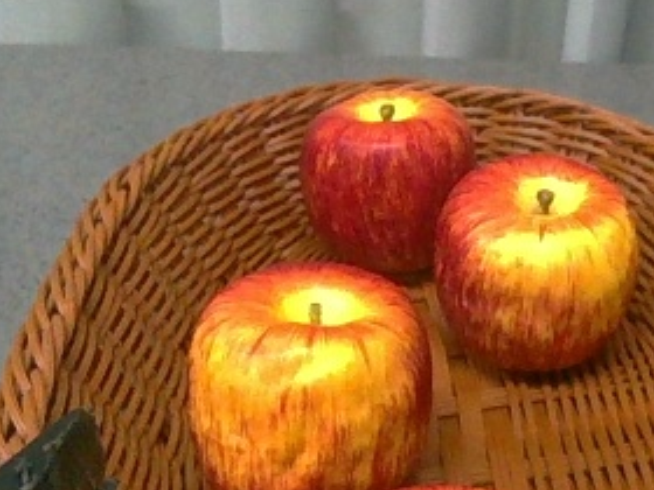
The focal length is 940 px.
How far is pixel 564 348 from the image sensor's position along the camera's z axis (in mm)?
309

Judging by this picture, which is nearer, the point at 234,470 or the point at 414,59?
the point at 234,470

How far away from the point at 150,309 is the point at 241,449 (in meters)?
0.10

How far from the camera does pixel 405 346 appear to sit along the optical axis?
0.25 metres

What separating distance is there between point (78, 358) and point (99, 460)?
0.586 feet

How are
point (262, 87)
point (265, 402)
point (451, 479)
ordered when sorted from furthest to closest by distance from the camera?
1. point (262, 87)
2. point (451, 479)
3. point (265, 402)

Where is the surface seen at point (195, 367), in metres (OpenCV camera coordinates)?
(-0.035, 0.033, 0.254)

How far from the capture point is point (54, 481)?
8.7 centimetres

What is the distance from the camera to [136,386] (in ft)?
0.97

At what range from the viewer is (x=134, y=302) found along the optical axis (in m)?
0.32

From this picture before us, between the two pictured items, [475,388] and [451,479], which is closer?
[451,479]

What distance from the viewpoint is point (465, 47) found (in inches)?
25.73

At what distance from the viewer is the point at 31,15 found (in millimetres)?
663

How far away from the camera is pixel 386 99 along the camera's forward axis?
37.2 cm

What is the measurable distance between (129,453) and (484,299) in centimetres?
12.1

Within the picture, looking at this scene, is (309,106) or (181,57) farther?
(181,57)

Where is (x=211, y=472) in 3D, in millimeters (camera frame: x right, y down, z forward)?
(-31, 61, 255)

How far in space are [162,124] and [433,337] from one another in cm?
26.1

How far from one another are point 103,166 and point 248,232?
0.14 m

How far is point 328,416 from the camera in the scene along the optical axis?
0.773 feet

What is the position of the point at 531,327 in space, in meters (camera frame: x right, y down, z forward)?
(0.067, 0.027, 0.303)

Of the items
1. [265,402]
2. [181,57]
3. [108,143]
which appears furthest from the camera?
[181,57]

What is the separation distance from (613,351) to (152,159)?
187mm
